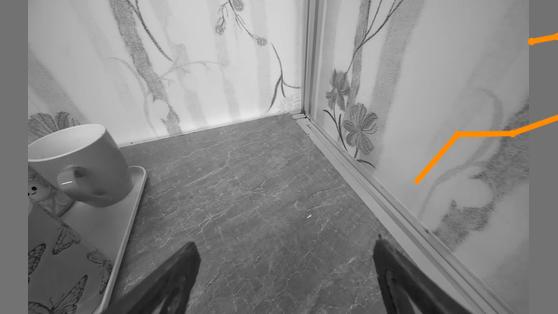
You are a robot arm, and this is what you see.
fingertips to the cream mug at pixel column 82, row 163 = 11.2 in
